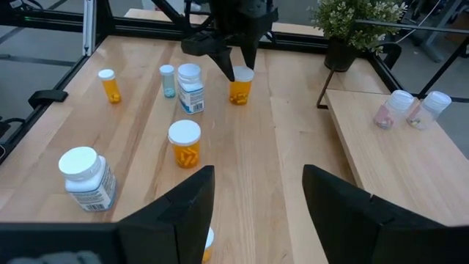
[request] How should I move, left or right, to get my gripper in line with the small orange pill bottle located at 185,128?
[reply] left
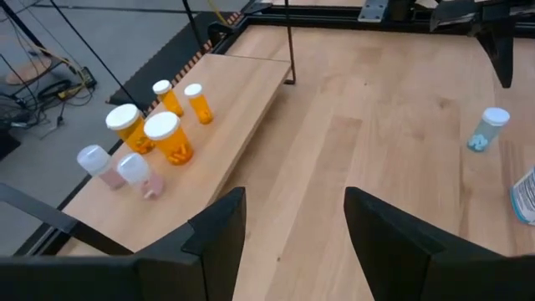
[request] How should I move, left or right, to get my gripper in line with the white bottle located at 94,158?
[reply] left
